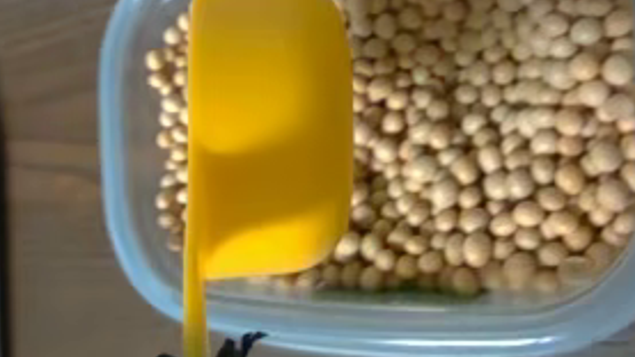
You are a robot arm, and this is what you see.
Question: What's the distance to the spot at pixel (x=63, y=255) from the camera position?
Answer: 0.347 m

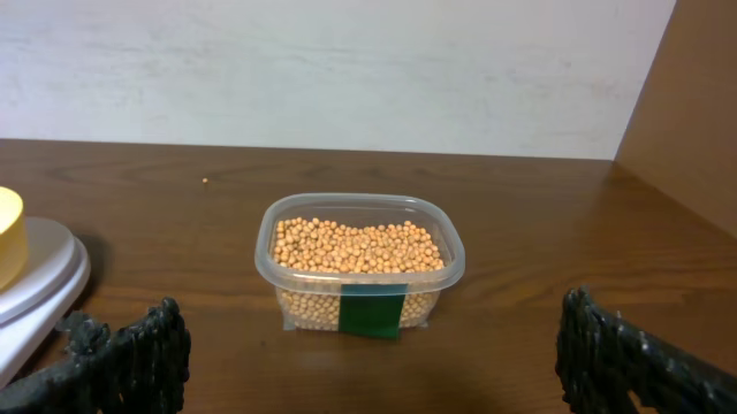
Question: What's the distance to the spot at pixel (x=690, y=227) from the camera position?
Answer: 0.485 m

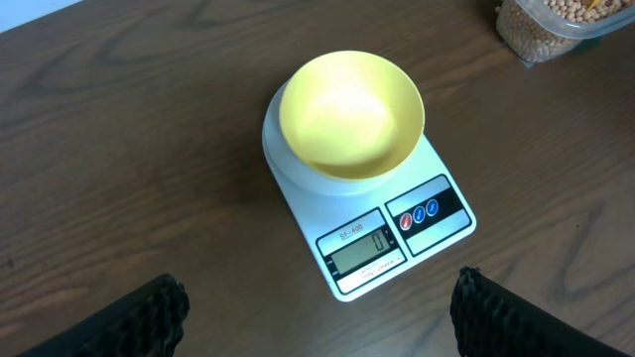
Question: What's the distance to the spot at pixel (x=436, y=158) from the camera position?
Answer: 0.315 m

